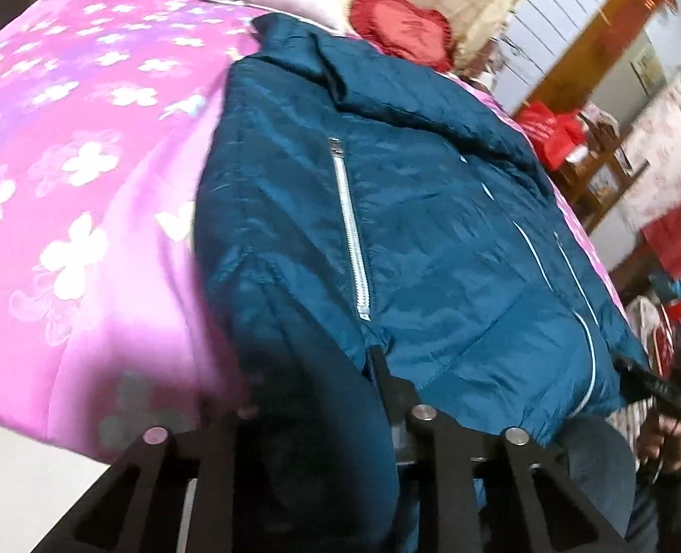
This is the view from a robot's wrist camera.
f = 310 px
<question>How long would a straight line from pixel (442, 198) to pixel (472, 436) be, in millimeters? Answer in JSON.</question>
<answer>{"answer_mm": 188}</answer>
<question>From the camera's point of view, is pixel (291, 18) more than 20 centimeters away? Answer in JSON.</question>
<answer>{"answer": true}</answer>
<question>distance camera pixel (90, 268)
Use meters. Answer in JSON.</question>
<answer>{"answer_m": 0.100}</answer>
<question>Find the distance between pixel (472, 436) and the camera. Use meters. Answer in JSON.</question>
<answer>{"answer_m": 0.068}</answer>
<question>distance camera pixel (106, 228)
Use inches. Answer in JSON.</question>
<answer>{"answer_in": 4.3}</answer>
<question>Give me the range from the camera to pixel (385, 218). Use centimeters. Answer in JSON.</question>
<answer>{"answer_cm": 18.2}</answer>
